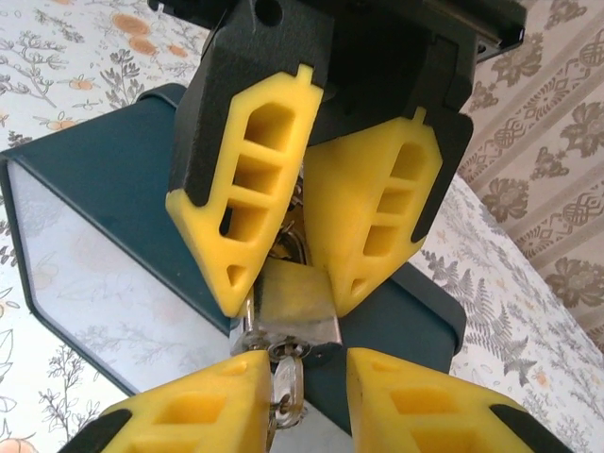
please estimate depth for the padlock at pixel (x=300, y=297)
Around 10.4 cm

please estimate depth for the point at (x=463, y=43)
Around 9.4 cm

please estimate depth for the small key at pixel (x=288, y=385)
Around 9.2 cm

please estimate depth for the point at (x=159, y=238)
Around 11.5 cm

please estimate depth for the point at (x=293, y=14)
Around 7.7 cm

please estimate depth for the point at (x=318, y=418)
Around 10.7 cm

